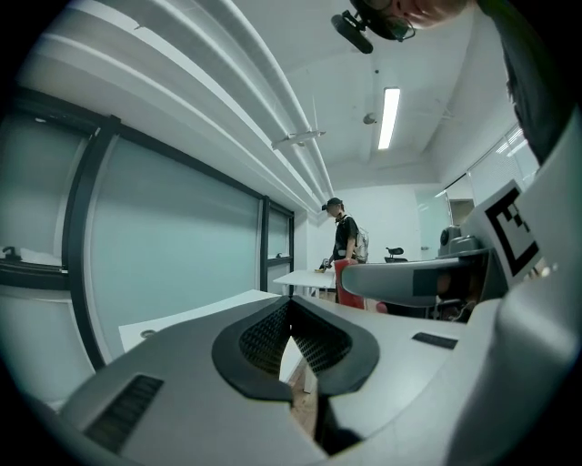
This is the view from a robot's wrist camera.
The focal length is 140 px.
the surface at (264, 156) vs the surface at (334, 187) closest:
the surface at (264, 156)
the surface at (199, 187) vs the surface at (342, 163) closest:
the surface at (199, 187)
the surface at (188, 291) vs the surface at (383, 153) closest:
the surface at (188, 291)
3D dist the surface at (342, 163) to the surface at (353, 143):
0.80m
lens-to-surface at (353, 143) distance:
2.62m
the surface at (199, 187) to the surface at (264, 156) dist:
0.69m
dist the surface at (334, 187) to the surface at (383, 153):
1.68m
